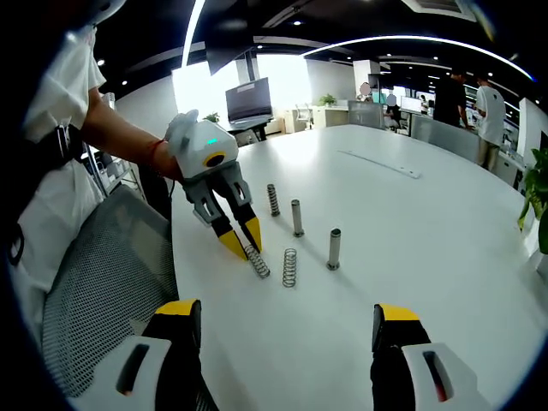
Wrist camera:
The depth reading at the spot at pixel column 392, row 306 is 12.3 cm.
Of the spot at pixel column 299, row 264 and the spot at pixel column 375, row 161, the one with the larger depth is the spot at pixel column 375, row 161.
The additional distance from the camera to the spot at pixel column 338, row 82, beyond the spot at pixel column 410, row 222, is 394.9 cm.
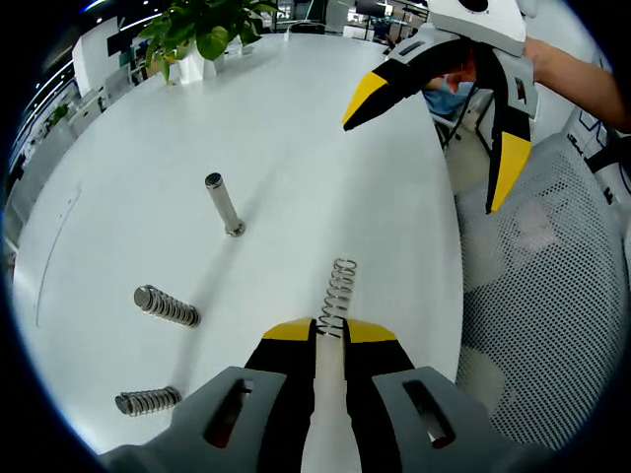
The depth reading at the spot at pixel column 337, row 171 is 20.1 cm.
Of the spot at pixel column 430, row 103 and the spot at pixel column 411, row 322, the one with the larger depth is the spot at pixel column 430, row 103.
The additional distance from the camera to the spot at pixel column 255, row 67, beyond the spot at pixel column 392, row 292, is 25.8 cm.
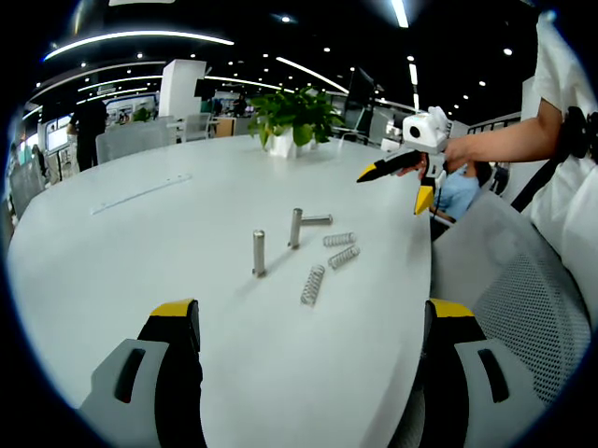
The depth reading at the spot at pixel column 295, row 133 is 65.3 cm.
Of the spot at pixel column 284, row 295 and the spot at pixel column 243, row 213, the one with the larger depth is the spot at pixel column 243, row 213.
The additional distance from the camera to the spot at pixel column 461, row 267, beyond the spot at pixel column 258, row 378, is 11.0 cm.
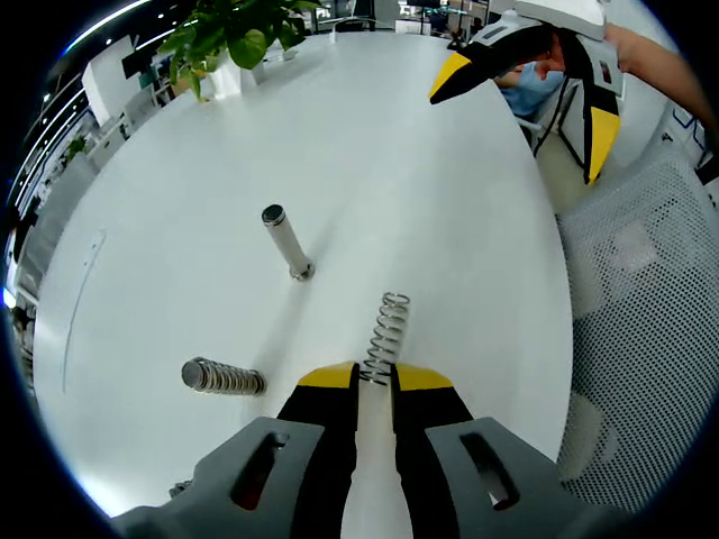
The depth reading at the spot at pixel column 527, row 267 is 14.7 cm.
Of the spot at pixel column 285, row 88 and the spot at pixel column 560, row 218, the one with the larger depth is the spot at pixel column 285, row 88.
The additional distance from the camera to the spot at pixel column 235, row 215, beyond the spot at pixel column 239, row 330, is 4.7 cm.
